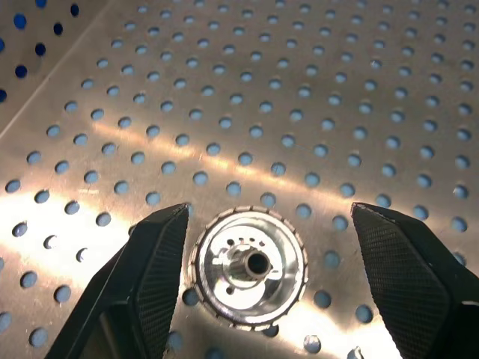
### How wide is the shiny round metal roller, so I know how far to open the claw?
4.4 cm

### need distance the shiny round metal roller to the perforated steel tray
8.3 cm

